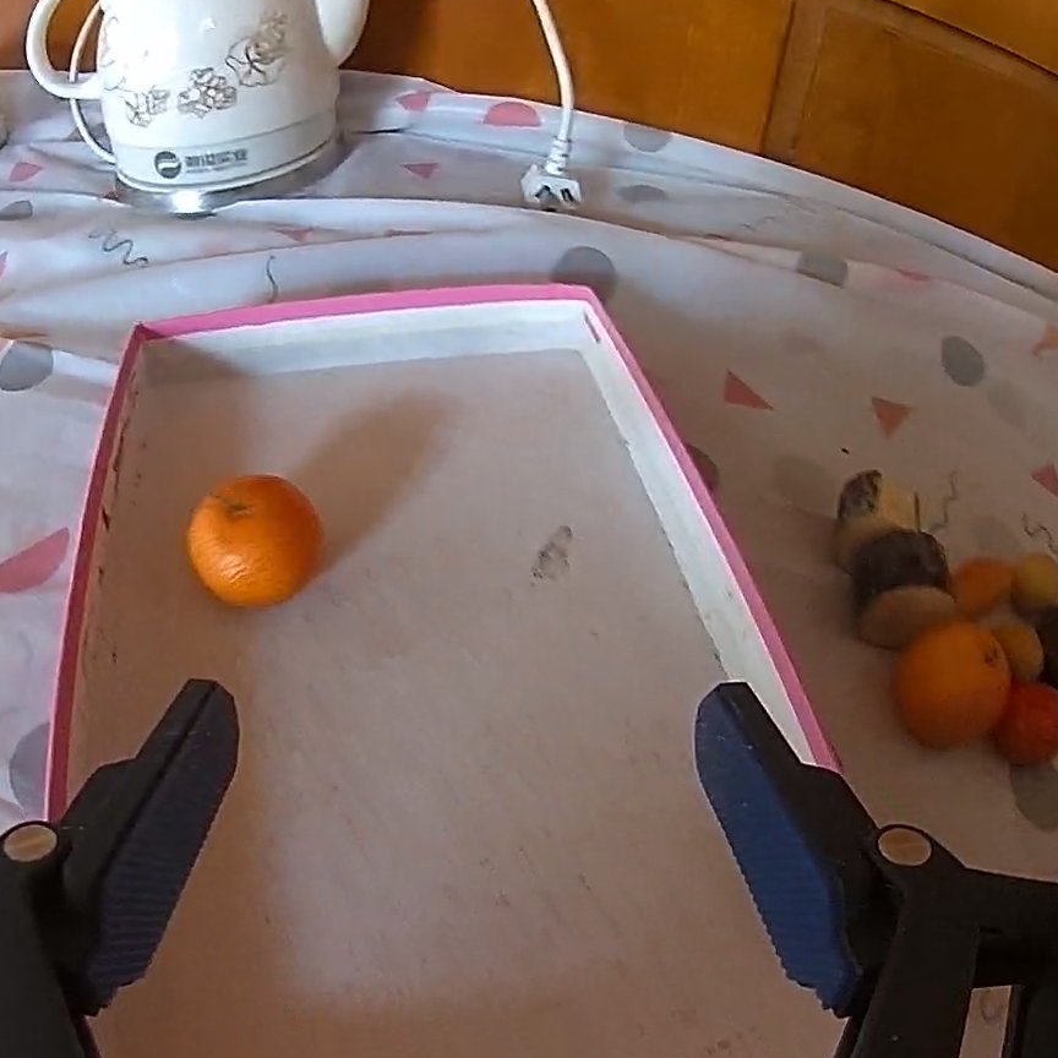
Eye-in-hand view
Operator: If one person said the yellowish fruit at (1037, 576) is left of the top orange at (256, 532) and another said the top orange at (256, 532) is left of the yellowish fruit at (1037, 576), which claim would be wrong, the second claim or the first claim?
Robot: the first claim
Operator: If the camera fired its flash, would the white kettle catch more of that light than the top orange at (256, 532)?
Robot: no
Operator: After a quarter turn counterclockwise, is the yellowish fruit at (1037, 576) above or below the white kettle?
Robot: above
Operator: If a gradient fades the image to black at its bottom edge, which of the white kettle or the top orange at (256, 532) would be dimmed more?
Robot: the top orange
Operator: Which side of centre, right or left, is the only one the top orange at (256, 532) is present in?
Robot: left
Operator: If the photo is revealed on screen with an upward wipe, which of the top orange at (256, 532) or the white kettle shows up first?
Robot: the top orange
